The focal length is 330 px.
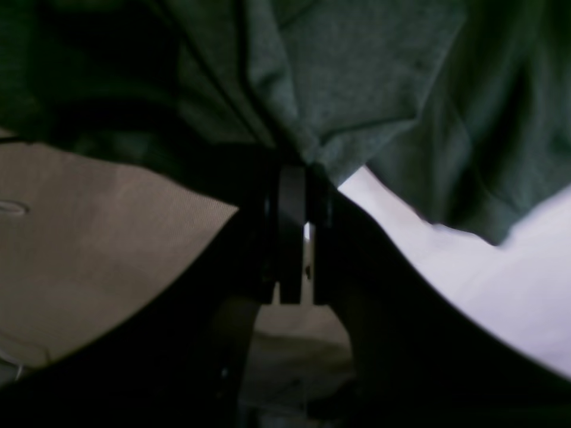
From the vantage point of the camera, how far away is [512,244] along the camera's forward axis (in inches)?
10.25

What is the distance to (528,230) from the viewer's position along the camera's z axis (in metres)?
0.253

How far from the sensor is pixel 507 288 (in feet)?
0.993

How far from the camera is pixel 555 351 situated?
406 millimetres

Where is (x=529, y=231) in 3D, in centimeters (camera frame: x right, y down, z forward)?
(19.8, 1.4, 25.4)

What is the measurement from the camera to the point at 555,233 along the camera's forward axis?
10.33 inches

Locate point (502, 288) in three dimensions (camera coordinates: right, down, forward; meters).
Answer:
(0.208, 0.071, 0.301)

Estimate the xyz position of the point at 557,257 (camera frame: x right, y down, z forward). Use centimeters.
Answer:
(24.9, 4.0, 28.6)

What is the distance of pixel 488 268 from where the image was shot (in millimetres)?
276

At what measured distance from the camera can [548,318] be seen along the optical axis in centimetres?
36.1

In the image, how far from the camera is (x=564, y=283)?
319mm

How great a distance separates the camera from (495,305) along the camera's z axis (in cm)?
31.9
